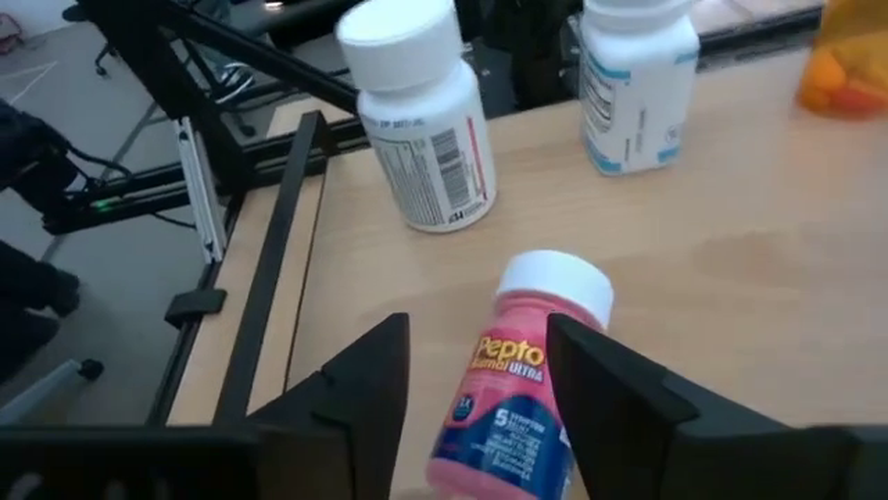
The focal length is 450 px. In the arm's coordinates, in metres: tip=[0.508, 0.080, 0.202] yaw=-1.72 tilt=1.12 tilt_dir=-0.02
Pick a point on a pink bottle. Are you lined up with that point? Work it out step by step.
Pink bottle: at (501, 453)
Where the gripper would land if lowered vertically: (516, 427)
Gap right in the image ≈ 0.001 m
Gap up in the image ≈ -0.028 m
Image right, in the arm's axes = (cos(yaw), sin(yaw)) = (cos(-1.72), sin(-1.72)) = (-0.149, -0.989)
Image up, in the arm's axes = (-sin(yaw), cos(yaw)) = (0.989, -0.149)
Move = gap right × image right + gap up × image up = 0.001 × (-0.149, -0.989) + (-0.028) × (0.989, -0.149) = (-0.028, 0.003) m
New position = tip + move = (0.508, 0.080) + (-0.028, 0.003) = (0.480, 0.083) m
Distance to move = √((-0.028)² + 0.003²) = 0.028 m
Lined up (within 0.02 m)? 0.028 ≥ 0.02, so no
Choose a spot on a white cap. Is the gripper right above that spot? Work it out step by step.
White cap: at (398, 39)
Where the gripper would land if lowered vertically: (516, 427)
Gap right in the image ≈ -0.019 m
Gap up in the image ≈ 0.105 m
Image right, in the arm's axes = (cos(yaw), sin(yaw)) = (cos(-1.72), sin(-1.72)) = (-0.149, -0.989)
Image up, in the arm's axes = (-sin(yaw), cos(yaw)) = (0.989, -0.149)
Move = gap right × image right + gap up × image up = -0.019 × (-0.149, -0.989) + 0.105 × (0.989, -0.149) = (0.107, 0.003) m
New position = tip + move = (0.508, 0.080) + (0.107, 0.003) = (0.615, 0.083) m
Distance to move = √(0.107² + 0.003²) = 0.107 m
Lined up (within 0.02 m)? 0.107 ≥ 0.02, so no
